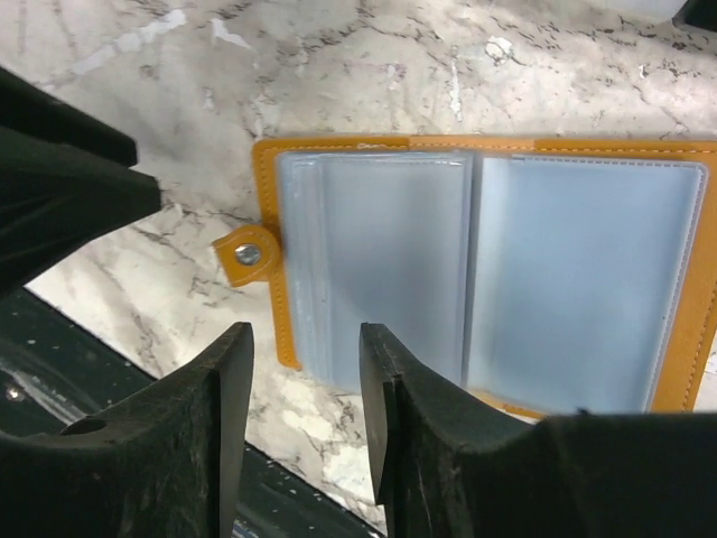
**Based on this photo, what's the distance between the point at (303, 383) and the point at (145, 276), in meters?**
0.094 meters.

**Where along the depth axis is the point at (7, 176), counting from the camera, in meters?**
0.116 meters.

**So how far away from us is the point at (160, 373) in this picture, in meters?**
0.254 meters.

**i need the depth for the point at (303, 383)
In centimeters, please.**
22.9 centimeters.

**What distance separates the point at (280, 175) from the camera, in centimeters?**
19.0 centimeters.

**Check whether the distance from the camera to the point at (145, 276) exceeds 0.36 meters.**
Nope.

